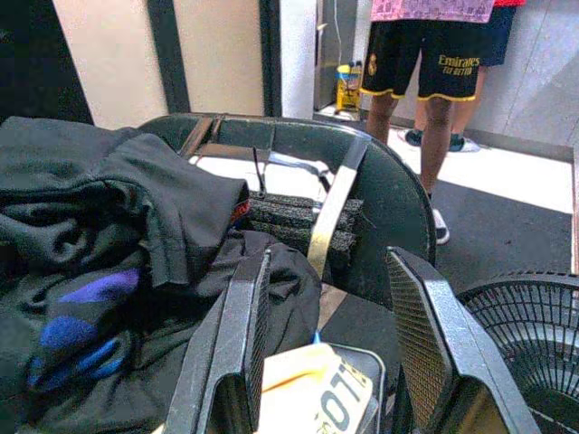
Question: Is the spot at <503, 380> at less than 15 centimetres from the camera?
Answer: Yes.

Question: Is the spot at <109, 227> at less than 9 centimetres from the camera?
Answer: No.

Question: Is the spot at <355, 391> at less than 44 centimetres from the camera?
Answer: Yes.

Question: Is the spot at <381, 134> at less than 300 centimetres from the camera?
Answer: Yes.

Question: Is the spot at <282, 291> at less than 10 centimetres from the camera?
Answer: No.

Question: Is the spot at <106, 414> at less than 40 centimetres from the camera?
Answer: Yes.

